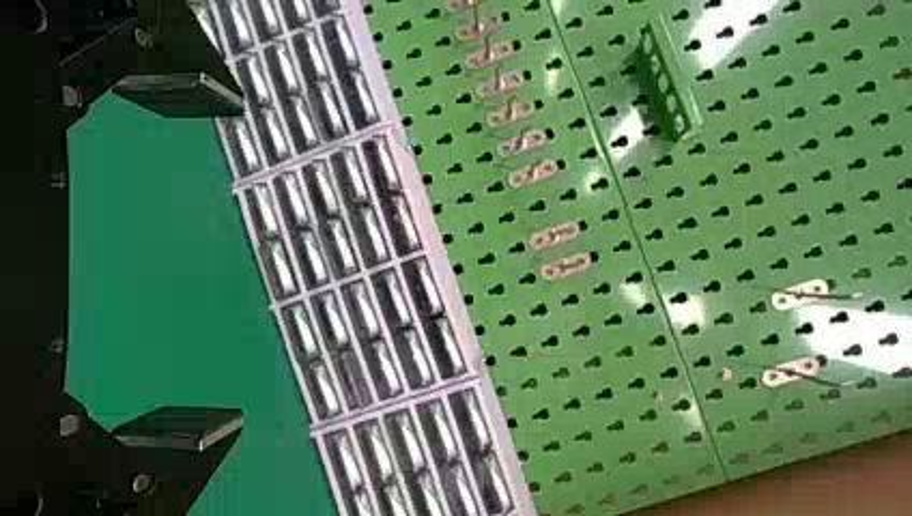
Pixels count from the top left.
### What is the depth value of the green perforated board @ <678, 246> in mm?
685

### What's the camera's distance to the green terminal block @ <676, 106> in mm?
636

